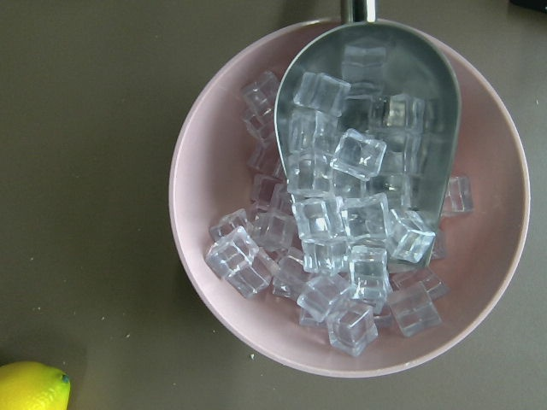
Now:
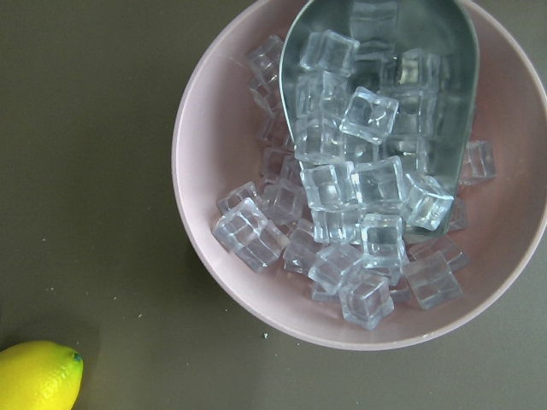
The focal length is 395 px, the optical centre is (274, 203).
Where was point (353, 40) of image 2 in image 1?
[344, 82]
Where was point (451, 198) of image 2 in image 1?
[433, 234]
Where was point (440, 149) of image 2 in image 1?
[424, 185]
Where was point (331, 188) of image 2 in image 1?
[320, 220]
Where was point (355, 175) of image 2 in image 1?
[345, 211]
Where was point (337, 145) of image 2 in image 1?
[327, 179]
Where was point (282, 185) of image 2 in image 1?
[273, 214]
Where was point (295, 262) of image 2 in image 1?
[283, 288]
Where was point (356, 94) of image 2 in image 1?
[347, 135]
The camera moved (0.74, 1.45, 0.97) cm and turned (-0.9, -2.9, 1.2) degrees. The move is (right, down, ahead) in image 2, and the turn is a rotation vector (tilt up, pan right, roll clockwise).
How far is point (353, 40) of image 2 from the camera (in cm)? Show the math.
In image 1: (344, 82)
Lens distortion: small
Corrected for the turn = (344, 82) rotated by (0.9, 2.9, -1.2) degrees = (363, 72)
Parallax in y = 72 - 40 = 32 px
Pixels from centre = 72 - 203 = -131 px
Depth = (focal length · move down - pixels from centre · move ahead) / parallax = (395 · 1.45 - (-131) · 0.97) / 32 = (572.75 - (-127.07)) / 32 = 699.82 / 32 = 21.9 cm
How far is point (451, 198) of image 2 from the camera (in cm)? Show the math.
In image 1: (433, 234)
Lens distortion: small
Corrected for the turn = (433, 234) rotated by (0.9, 2.9, -1.2) degrees = (457, 225)
Parallax in y = 225 - 198 = 27 px
Pixels from centre = 225 - 203 = 22 px
Depth = (focal length · move down - pixels from centre · move ahead) / parallax = (395 · 1.45 - 22 · 0.97) / 27 = (572.75 - 21.34) / 27 = 551.41 / 27 = 20.4 cm
